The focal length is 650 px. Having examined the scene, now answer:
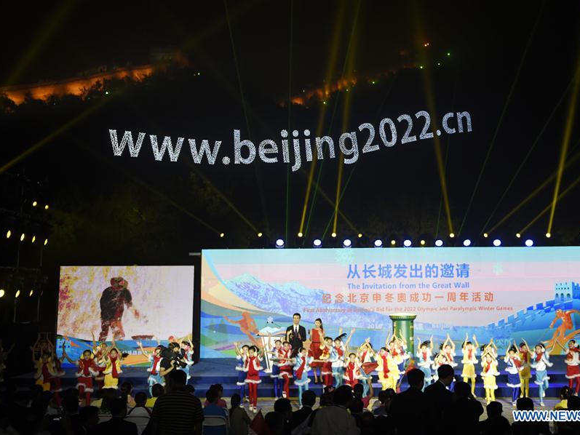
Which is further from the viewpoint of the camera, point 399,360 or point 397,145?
point 397,145

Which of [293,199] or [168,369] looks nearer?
[168,369]

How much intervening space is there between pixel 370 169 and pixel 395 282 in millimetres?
6929

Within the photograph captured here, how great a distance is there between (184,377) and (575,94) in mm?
17580

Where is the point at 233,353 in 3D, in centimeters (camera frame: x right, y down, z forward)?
(-125, 302, 1452)

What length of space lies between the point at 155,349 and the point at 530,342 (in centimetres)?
795

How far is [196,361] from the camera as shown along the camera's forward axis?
1452cm

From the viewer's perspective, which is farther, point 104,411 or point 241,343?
point 241,343

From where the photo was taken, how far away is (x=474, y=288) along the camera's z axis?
1418 cm

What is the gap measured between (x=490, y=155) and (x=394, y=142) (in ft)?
23.1

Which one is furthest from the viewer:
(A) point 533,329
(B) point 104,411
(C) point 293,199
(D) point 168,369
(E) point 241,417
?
(C) point 293,199

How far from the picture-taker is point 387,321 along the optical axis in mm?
14281

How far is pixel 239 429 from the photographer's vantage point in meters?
5.55

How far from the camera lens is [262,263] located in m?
14.6

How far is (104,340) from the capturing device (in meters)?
14.3

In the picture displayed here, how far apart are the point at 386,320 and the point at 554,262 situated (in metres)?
3.86

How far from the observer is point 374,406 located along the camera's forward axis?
781 centimetres

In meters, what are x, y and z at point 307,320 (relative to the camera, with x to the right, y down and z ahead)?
(0.39, 2.28, 14.46)

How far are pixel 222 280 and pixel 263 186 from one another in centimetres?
625

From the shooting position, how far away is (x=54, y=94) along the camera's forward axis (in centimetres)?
1933

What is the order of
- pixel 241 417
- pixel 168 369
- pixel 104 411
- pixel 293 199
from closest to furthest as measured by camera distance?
pixel 241 417 → pixel 104 411 → pixel 168 369 → pixel 293 199

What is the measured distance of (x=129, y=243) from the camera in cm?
1846

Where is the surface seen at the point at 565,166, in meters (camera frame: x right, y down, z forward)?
(7.82, -1.44, 18.43)
